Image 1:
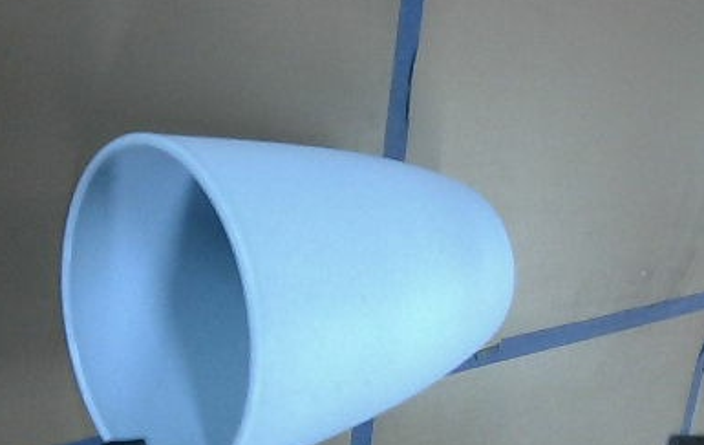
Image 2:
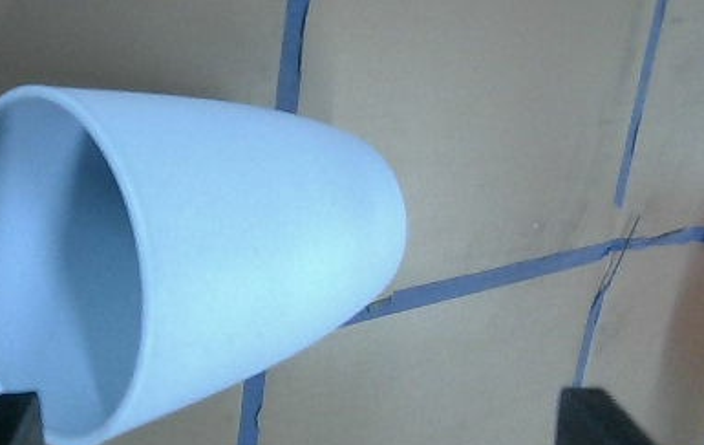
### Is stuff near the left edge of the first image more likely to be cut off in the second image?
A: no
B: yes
B: yes

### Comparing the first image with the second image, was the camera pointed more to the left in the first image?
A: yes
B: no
A: yes

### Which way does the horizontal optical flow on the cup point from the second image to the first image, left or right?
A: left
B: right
B: right

